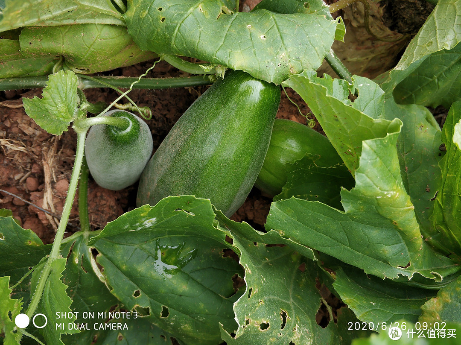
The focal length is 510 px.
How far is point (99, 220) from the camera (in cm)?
55.0
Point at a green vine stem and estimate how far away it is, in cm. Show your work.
Pixel: (62, 222)
Edge pixels: (31, 316), (86, 128)
Size in the image = sqrt((86 - 31)**2 + (316 - 128)**2) = 196 px
True size ~ 16.2 cm
Depth = focal length * true size / size in the image = 510 * 16.2 / 196 = 42.2 cm
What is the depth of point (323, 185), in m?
0.504
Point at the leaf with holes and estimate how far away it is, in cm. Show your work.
Pixel: (344, 114)
Edge pixels: (295, 75), (373, 138)
Size in the image = sqrt((373 - 295)**2 + (138 - 75)**2) = 100 px
True size ~ 8.0 cm
Depth = focal length * true size / size in the image = 510 * 8.0 / 100 = 40.8 cm
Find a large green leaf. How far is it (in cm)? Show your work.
Pixel: (418, 156)
Edge pixels: (409, 104), (427, 235)
Size in the image = sqrt((427 - 409)**2 + (235 - 104)**2) = 132 px
True size ~ 13.1 cm
Depth = focal length * true size / size in the image = 510 * 13.1 / 132 = 50.6 cm
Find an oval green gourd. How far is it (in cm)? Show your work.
Pixel: (215, 144)
Edge pixels: (139, 206), (272, 84)
Size in the image = sqrt((272 - 139)**2 + (206 - 84)**2) = 180 px
True size ~ 17.2 cm
Depth = focal length * true size / size in the image = 510 * 17.2 / 180 = 48.7 cm
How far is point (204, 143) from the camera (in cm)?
47.7
